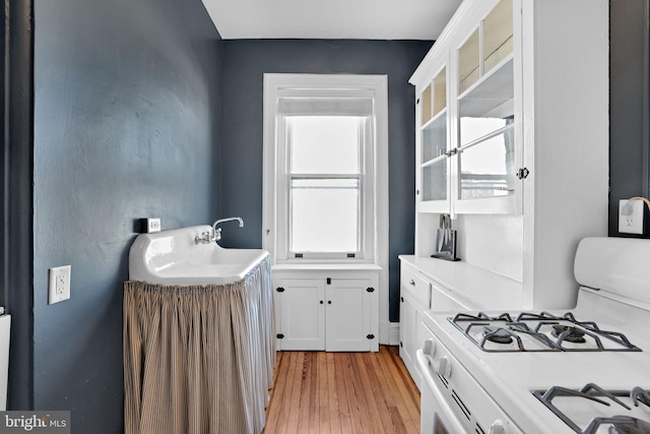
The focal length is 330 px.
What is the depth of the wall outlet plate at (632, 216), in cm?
115.7
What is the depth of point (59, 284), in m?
1.089
